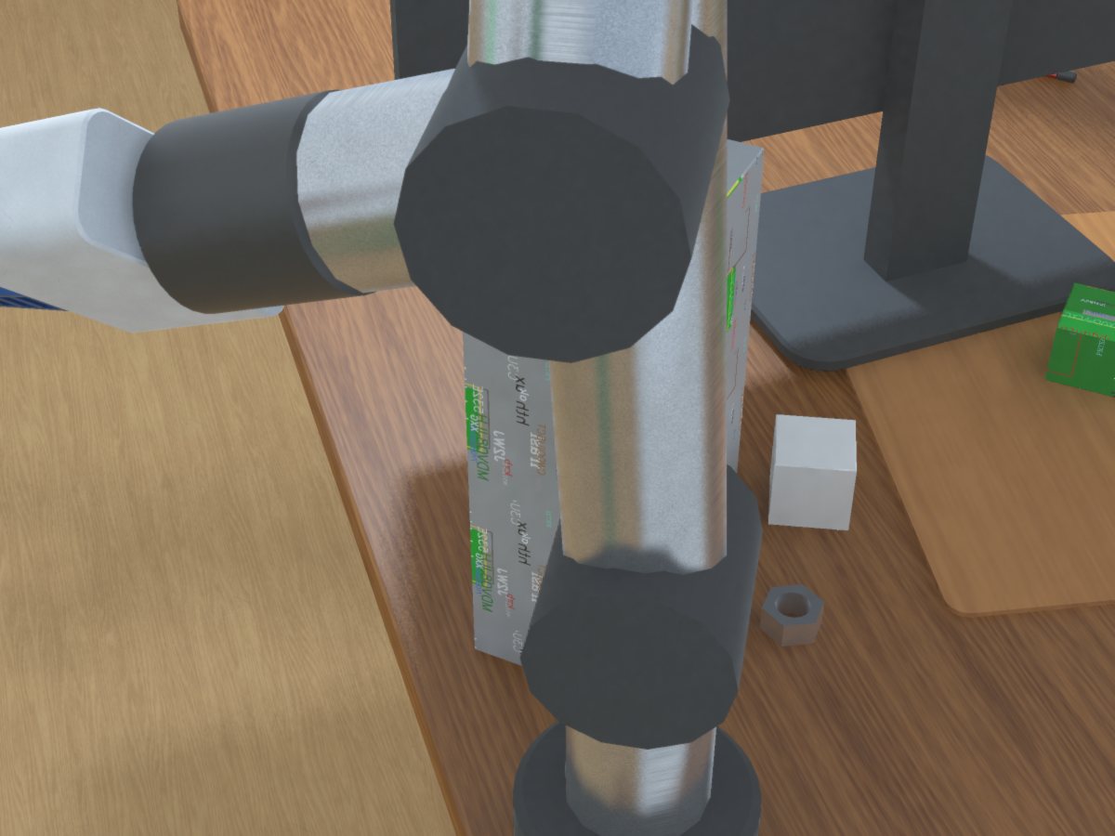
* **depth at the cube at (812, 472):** 0.86 meters
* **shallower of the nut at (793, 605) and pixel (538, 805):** pixel (538, 805)
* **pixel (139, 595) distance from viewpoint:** 2.06 meters
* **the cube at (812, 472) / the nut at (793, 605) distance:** 0.07 meters
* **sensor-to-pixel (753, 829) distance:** 0.70 meters
